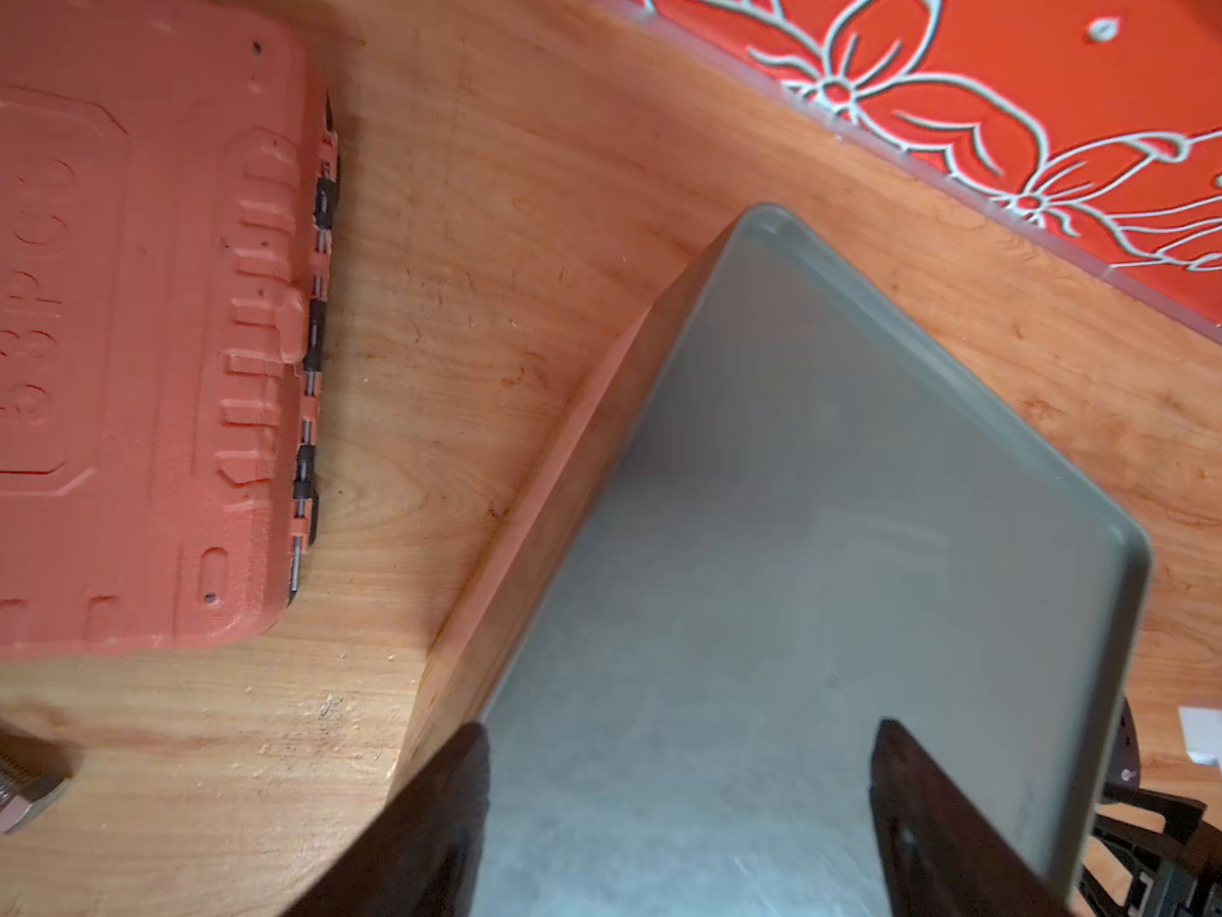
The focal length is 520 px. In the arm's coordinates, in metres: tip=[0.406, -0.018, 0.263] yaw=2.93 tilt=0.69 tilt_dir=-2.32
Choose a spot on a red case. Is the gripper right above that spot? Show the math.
Red case: at (134, 160)
Spot straight below the gripper: (623, 691)
Offset right in the picture: about -0.168 m
Offset up in the picture: about 0.177 m
Picture right, in the arm's axes = (cos(yaw), sin(yaw)) = (cos(2.93), sin(2.93)) = (-0.978, 0.210)
Picture up, in the arm's axes = (-sin(yaw), cos(yaw)) = (-0.210, -0.978)
Move = offset right * picture right + offset up * picture up = -0.168 * (-0.978, 0.210) + 0.177 * (-0.210, -0.978) = (0.127, -0.208) m
New position = tip + move = (0.406, -0.018) + (0.127, -0.208) = (0.533, -0.226) m
Length of the move = sqrt(0.127^2 + (-0.208)^2) = 0.244 m
Lined up (within 0.02 m)? 0.244 >= 0.02, so no
